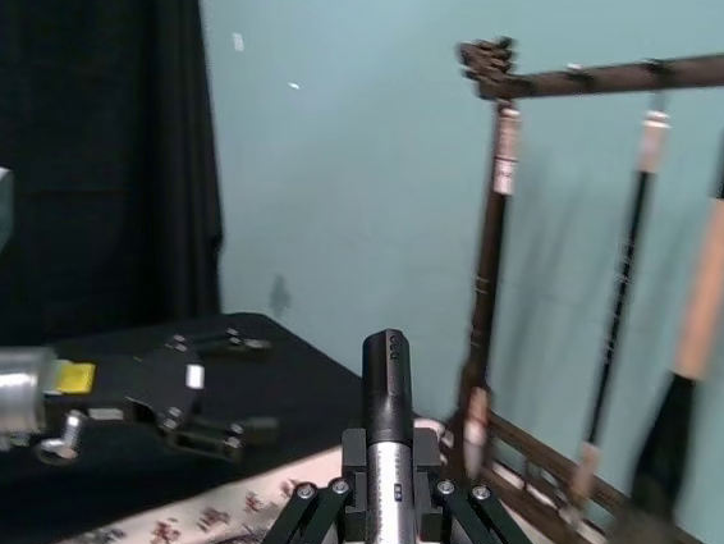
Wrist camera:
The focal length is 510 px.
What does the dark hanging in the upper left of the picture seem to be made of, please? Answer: It seems to be made of black fabric.
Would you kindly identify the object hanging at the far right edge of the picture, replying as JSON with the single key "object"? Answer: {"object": "brush"}
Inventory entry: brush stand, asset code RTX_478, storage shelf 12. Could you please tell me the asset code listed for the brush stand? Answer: RTX_478
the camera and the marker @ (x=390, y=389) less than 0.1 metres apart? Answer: Nope
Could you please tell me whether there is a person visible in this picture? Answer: No, there isn't.
